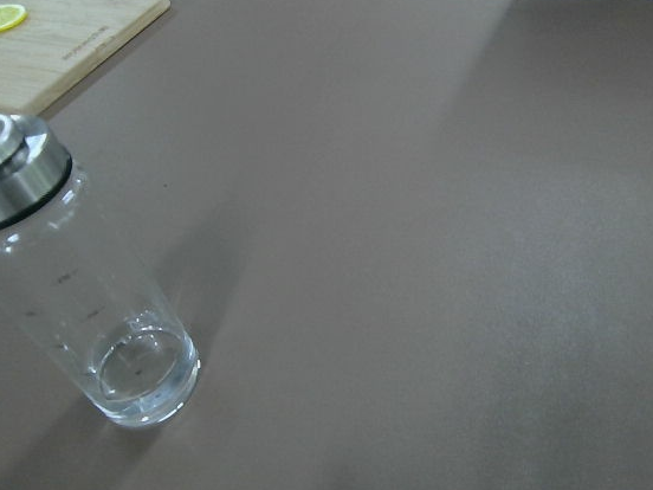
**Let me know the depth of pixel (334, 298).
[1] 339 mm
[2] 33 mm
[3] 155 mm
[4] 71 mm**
[1]

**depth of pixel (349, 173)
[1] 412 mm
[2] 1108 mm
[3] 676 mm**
[1]

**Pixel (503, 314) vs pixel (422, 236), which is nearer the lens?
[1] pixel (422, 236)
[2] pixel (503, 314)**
[2]

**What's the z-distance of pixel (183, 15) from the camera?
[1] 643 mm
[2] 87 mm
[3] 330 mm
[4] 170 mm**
[1]

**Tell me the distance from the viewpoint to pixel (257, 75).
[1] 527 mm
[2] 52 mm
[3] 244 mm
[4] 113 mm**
[1]

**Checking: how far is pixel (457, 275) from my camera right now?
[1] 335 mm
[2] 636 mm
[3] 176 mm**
[1]

